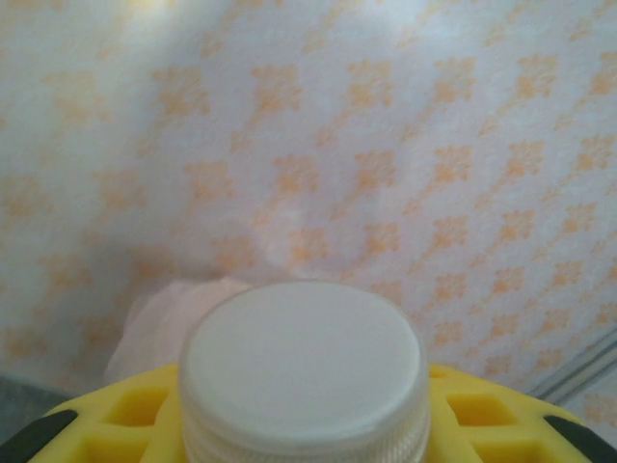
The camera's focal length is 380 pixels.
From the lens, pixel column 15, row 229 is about four hundred one millimetres away.
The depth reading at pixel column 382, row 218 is four hundred sixty-eight millimetres.
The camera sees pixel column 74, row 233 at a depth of four hundred fourteen millimetres.
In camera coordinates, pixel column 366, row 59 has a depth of three hundred seventy-five millimetres.
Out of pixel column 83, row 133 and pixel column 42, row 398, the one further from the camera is pixel column 42, row 398.
